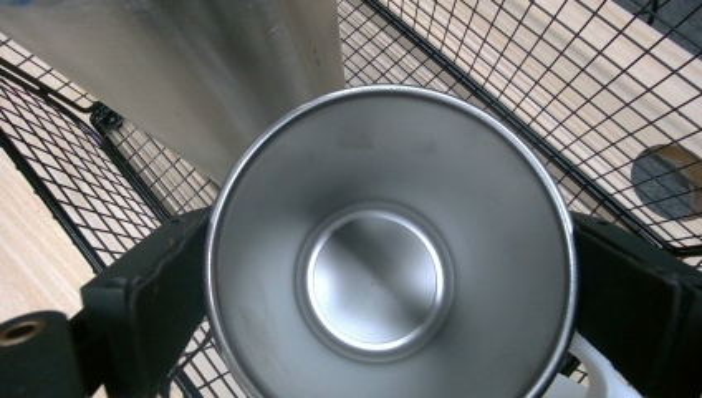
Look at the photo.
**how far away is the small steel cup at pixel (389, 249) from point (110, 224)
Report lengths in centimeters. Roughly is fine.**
20 centimeters

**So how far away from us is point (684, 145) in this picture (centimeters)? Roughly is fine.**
22 centimeters

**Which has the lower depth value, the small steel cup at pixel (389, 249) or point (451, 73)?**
the small steel cup at pixel (389, 249)

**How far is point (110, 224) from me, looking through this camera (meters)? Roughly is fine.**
0.23 meters

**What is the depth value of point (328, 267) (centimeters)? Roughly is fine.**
12 centimeters

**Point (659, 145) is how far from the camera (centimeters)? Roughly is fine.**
22 centimeters

